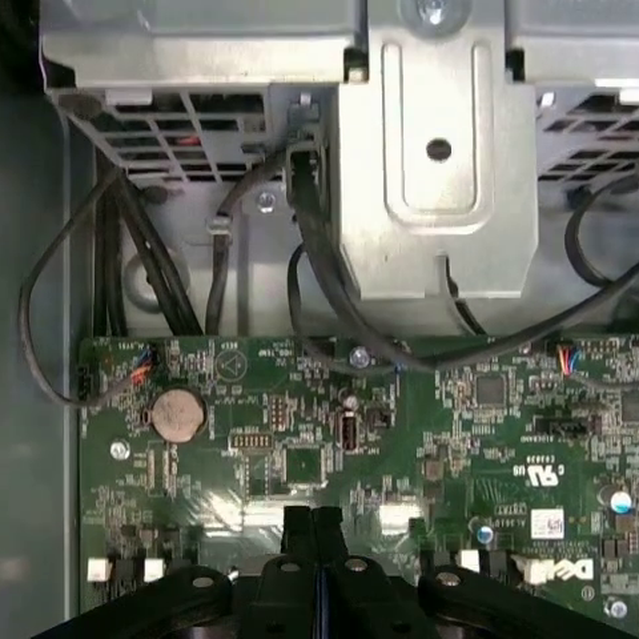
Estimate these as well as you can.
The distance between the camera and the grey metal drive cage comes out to 12.7 cm.
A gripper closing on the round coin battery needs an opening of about 2.0 cm.
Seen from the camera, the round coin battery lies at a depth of 20.1 cm.
